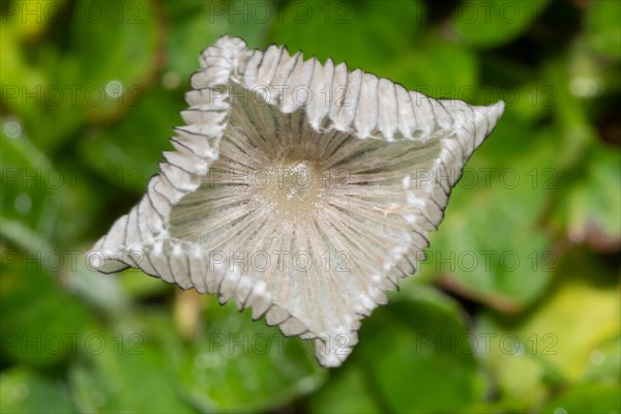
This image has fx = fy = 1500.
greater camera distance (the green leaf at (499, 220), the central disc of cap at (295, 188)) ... green leaf
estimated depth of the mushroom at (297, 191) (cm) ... 9.5
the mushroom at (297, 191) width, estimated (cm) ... 2.7
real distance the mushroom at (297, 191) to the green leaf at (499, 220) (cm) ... 3.0
